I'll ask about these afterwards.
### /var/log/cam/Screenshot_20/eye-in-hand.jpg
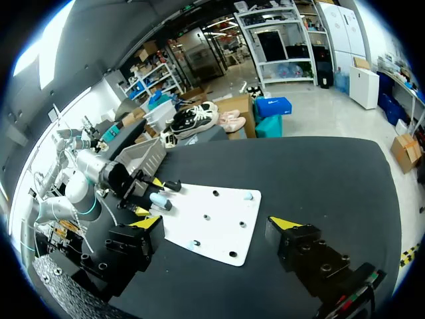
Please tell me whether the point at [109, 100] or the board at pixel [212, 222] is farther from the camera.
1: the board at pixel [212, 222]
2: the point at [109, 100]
2
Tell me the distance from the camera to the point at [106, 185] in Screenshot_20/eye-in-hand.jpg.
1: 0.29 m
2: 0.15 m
1
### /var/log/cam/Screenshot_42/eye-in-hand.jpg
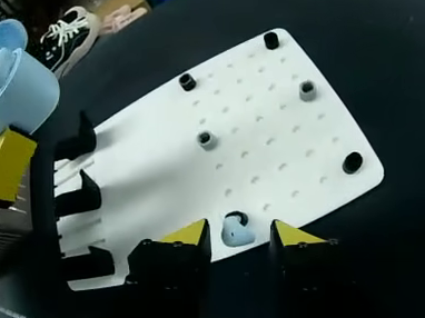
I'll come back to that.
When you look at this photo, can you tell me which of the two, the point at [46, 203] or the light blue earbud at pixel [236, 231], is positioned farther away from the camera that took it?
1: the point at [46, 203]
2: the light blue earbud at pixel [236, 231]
1
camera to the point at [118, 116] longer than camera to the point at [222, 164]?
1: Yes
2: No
1
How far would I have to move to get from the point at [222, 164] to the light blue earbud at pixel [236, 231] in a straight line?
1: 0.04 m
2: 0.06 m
2
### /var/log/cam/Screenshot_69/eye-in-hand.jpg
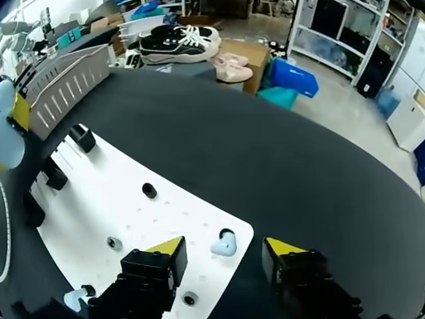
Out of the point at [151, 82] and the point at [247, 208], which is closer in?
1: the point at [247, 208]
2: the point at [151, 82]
1
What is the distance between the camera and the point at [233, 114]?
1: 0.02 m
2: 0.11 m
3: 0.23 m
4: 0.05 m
3
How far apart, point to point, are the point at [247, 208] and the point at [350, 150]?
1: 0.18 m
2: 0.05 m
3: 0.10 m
1
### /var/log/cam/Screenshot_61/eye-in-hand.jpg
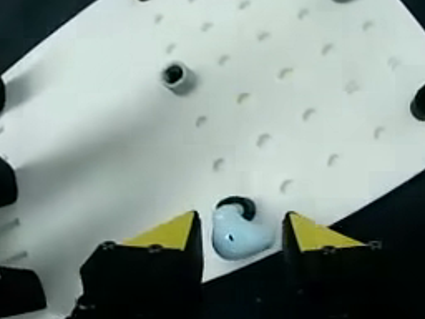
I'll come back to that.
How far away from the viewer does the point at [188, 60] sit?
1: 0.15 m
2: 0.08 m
1
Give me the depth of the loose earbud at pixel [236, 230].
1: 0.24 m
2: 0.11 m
2
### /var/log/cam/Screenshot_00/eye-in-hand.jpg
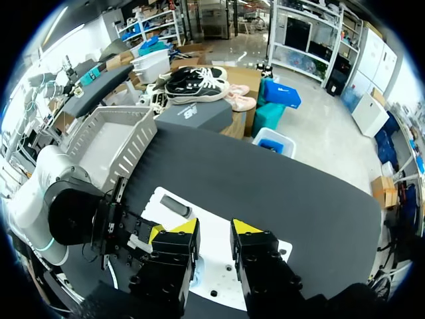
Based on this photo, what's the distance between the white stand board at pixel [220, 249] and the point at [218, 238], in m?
0.02 m
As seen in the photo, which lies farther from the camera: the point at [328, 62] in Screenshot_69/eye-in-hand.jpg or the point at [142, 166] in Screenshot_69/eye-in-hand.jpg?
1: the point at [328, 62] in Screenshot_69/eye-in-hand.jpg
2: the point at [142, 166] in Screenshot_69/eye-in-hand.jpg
1
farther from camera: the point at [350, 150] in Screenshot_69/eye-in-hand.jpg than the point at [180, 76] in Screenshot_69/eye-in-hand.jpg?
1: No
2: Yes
1
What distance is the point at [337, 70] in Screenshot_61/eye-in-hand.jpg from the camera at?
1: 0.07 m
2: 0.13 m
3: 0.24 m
2
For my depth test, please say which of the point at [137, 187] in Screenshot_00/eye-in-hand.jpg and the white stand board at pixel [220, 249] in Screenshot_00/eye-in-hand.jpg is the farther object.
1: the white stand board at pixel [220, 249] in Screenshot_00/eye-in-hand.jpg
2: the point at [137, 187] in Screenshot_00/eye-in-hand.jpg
2
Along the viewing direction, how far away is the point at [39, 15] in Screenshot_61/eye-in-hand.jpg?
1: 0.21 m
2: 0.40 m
1
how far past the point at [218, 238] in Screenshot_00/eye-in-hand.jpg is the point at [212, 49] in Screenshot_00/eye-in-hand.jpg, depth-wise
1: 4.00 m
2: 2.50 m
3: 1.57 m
2
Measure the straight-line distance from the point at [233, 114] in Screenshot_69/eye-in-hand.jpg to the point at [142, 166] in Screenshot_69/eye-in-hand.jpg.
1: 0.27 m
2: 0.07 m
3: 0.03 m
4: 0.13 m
4
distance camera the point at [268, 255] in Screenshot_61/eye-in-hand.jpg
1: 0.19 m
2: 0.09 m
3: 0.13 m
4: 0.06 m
3
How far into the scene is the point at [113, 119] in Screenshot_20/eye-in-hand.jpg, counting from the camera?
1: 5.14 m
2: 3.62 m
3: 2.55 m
2
